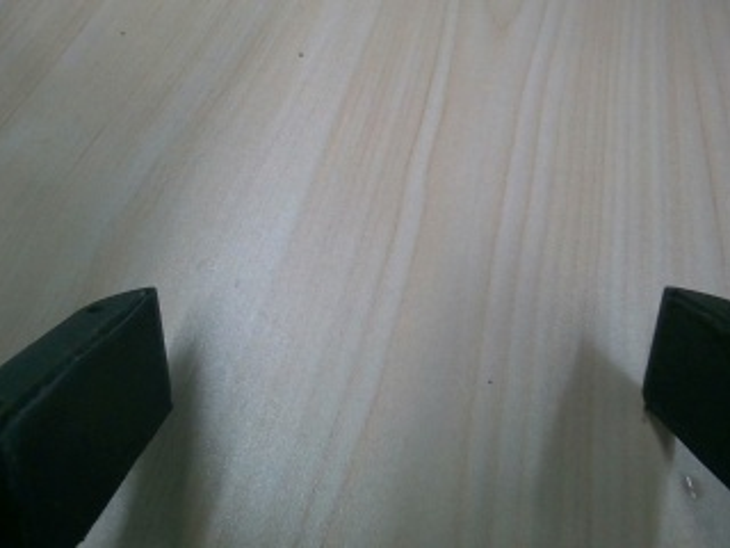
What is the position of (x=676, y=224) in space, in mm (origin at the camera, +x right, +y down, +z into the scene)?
(74, -12, 119)

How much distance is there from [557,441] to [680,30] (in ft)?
0.436

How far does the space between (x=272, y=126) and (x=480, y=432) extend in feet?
0.295

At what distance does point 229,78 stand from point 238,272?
0.061m

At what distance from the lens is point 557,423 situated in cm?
9.7

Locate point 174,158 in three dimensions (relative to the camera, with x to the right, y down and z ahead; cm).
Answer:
(-4.8, -2.9, 12.4)

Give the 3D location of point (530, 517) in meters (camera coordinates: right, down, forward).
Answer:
(0.030, 0.044, 0.089)

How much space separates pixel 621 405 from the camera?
0.326ft

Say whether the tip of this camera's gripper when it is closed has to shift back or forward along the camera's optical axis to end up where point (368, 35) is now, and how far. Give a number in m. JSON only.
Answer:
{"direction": "forward", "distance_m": 0.033}

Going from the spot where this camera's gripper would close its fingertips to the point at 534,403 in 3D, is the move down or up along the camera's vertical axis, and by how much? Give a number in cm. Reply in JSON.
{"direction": "down", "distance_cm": 1.8}

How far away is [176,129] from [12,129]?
4.3 centimetres

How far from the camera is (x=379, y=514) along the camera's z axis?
89mm

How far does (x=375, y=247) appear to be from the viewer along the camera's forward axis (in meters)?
0.114

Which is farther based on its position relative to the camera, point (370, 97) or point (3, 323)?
point (370, 97)

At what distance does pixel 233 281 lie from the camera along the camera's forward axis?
10.9cm

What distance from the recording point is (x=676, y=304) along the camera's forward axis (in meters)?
0.076

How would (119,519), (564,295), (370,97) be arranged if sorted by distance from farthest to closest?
(370,97) → (564,295) → (119,519)

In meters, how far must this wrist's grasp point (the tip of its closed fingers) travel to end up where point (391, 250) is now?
0.013

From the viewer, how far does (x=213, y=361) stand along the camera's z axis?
101mm

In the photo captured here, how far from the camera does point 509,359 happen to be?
0.337ft

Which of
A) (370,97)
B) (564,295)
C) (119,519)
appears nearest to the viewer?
(119,519)

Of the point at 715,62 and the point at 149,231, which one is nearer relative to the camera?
the point at 149,231

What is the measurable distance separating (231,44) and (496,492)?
0.135m

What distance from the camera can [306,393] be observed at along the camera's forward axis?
0.323 feet

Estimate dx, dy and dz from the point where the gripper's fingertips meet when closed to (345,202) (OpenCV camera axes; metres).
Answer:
(-0.012, -0.025, 0.006)

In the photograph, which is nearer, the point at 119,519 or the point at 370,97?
the point at 119,519
